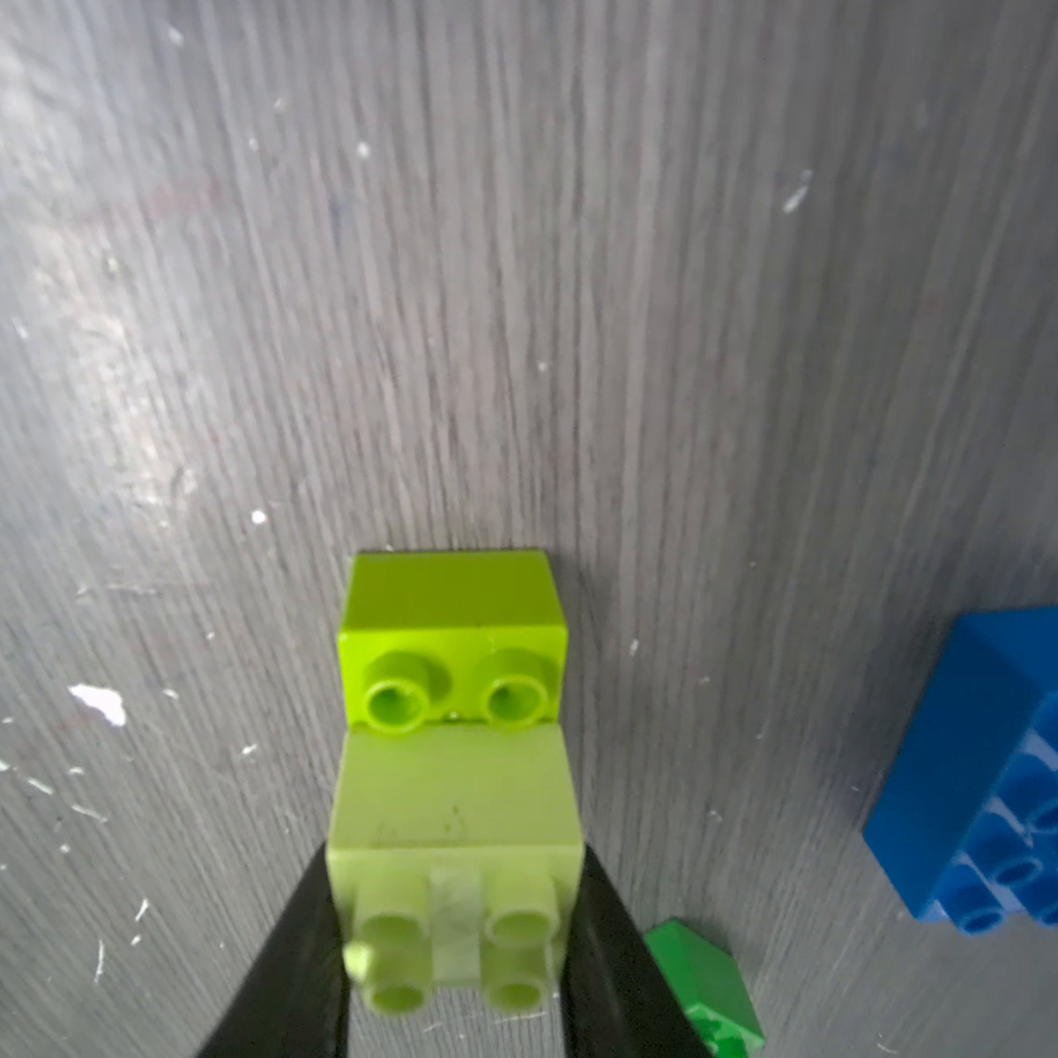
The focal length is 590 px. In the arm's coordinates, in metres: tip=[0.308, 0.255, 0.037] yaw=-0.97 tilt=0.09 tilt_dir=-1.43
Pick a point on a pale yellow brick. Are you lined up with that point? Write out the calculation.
Pale yellow brick: pixel (451, 810)
Spot straight below the gripper: (478, 871)
Gap right in the picture ≈ -0.004 m
Gap up in the picture ≈ 0.026 m
Picture right, in the arm's axes = (cos(yaw), sin(yaw)) = (cos(-0.97), sin(-0.97)) = (0.565, -0.825)
Picture up, in the arm's axes = (-sin(yaw), cos(yaw)) = (0.825, 0.565)
Move = gap right * picture right + gap up * picture up = -0.004 * (0.565, -0.825) + 0.026 * (0.825, 0.565) = (0.019, 0.018) m
Target = tip + move = (0.308, 0.255) + (0.019, 0.018) = (0.327, 0.273) m
Length of the move = sqrt(0.019^2 + 0.018^2) = 0.026 m
Lined up (within 0.02 m)? 0.026 >= 0.02, so no
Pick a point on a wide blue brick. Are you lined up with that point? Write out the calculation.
Wide blue brick: pixel (1049, 758)
Spot straight below the gripper: (478, 871)
Gap right in the picture ≈ 0.096 m
Gap up in the picture ≈ 0.012 m
Picture right, in the arm's axes = (cos(yaw), sin(yaw)) = (cos(-0.97), sin(-0.97)) = (0.565, -0.825)
Picture up, in the arm's axes = (-sin(yaw), cos(yaw)) = (0.825, 0.565)
Move = gap right * picture right + gap up * picture up = 0.096 * (0.565, -0.825) + 0.012 * (0.825, 0.565) = (0.064, -0.072) m
Target = tip + move = (0.308, 0.255) + (0.064, -0.072) = (0.372, 0.183) m
Length of the move = sqrt(0.064^2 + (-0.072)^2) = 0.096 m
Lined up (within 0.02 m)? 0.096 >= 0.02, so no
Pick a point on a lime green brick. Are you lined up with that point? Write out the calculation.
Lime green brick: pixel (451, 608)
Spot straight below the gripper: (478, 871)
Gap right in the picture ≈ -0.004 m
Gap up in the picture ≈ 0.042 m
Picture right, in the arm's axes = (cos(yaw), sin(yaw)) = (cos(-0.97), sin(-0.97)) = (0.565, -0.825)
Picture up, in the arm's axes = (-sin(yaw), cos(yaw)) = (0.825, 0.565)
Move = gap right * picture right + gap up * picture up = -0.004 * (0.565, -0.825) + 0.042 * (0.825, 0.565) = (0.032, 0.027) m
Target = tip + move = (0.308, 0.255) + (0.032, 0.027) = (0.340, 0.282) m
Length of the move = sqrt(0.032^2 + 0.027^2) = 0.042 m
Lined up (within 0.02 m)? 0.042 >= 0.02, so no
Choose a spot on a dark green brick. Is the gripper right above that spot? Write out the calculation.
Dark green brick: pixel (701, 995)
Spot straight below the gripper: (478, 871)
Gap right in the picture ≈ 0.055 m
Gap up in the picture ≈ -0.067 m
Picture right, in the arm's axes = (cos(yaw), sin(yaw)) = (cos(-0.97), sin(-0.97)) = (0.565, -0.825)
Picture up, in the arm's axes = (-sin(yaw), cos(yaw)) = (0.825, 0.565)
Move = gap right * picture right + gap up * picture up = 0.055 * (0.565, -0.825) + (-0.067) * (0.825, 0.565) = (-0.024, -0.083) m
Target = tip + move = (0.308, 0.255) + (-0.024, -0.083) = (0.284, 0.172) m
Length of the move = sqrt((-0.024)^2 + (-0.083)^2) = 0.086 m
Lined up (within 0.02 m)? 0.086 >= 0.02, so no
